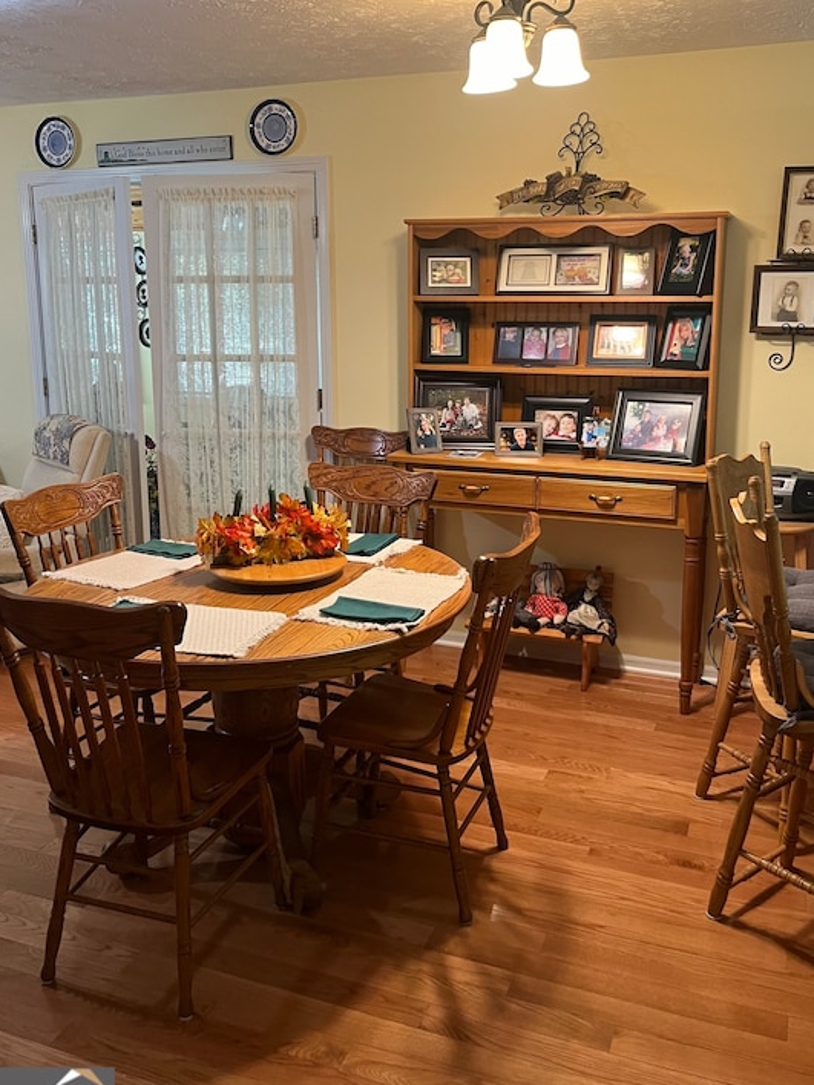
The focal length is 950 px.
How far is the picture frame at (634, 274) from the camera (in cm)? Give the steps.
Endpoints: (634, 247), (634, 296)
Real size ≈ 19.0 cm
Apparent size = 296 - 247 = 49 px
Distance from the camera = focal length · real size / apparent size = 950 · 19.0 / 49 = 368.4 cm
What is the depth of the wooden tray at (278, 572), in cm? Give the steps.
Endpoints: (215, 582), (345, 569)
Real size ≈ 34.5 cm
Apparent size = √((345 - 215)² + (582 - 569)²) = 131 px
Distance from the camera = focal length · real size / apparent size = 950 · 34.5 / 131 = 250.2 cm
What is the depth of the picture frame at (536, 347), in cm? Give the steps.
Endpoints: (494, 343), (578, 344)
Real size ≈ 34.8 cm
Apparent size = √((578 - 494)² + (344 - 343)²) = 84 px
Distance from the camera = focal length · real size / apparent size = 950 · 34.8 / 84 = 393.6 cm
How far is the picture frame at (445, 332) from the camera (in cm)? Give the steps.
Endpoints: (445, 308), (445, 364)
Real size ≈ 23.8 cm
Apparent size = 364 - 308 = 56 px
Distance from the camera = focal length · real size / apparent size = 950 · 23.8 / 56 = 403.8 cm
